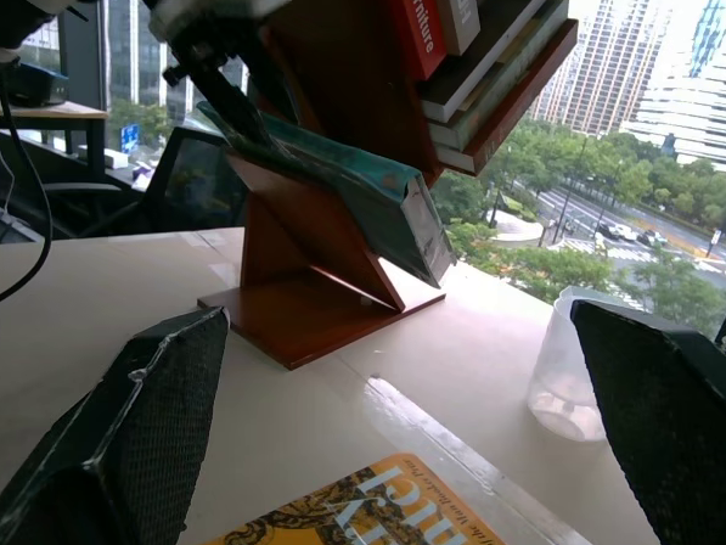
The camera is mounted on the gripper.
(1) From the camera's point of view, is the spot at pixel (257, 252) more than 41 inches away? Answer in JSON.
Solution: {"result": false}
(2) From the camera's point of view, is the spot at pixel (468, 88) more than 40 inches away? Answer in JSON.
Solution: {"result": false}
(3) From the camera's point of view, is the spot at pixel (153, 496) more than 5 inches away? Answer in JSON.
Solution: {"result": false}
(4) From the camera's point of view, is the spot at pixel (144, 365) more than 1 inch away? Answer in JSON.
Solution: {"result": true}
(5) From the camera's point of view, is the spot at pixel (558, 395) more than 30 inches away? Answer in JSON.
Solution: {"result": false}
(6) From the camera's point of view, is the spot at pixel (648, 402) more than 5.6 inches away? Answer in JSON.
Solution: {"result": false}
